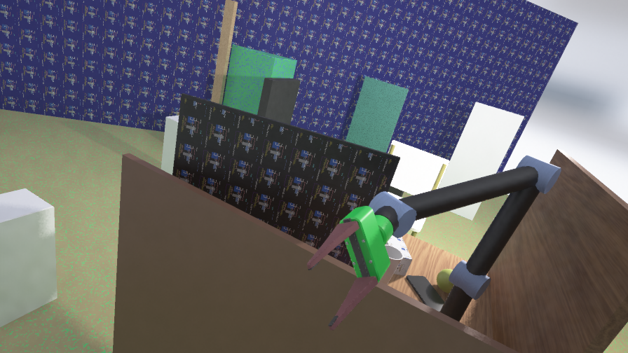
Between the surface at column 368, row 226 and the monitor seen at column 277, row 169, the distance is 37.5 cm.
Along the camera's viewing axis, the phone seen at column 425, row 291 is 106.6 cm out.
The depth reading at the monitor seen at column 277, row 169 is 84.7 cm.
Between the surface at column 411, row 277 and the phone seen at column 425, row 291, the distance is 6.8 cm.
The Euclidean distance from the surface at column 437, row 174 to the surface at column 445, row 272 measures 143.8 cm.
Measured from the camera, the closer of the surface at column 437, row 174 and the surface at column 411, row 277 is the surface at column 411, row 277.
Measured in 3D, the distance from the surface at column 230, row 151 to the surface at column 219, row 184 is 9.9 cm.
